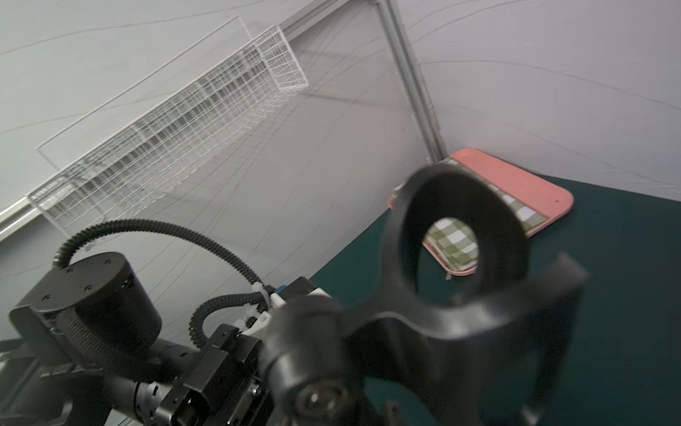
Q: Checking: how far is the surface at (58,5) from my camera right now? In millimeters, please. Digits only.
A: 479
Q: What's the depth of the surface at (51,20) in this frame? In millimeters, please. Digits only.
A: 479
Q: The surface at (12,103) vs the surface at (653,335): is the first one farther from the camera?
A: yes
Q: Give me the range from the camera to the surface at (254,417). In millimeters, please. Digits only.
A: 199
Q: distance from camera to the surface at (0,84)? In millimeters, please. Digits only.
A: 469
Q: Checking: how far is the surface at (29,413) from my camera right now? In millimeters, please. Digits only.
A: 216
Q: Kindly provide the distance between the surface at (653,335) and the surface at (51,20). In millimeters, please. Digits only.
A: 844
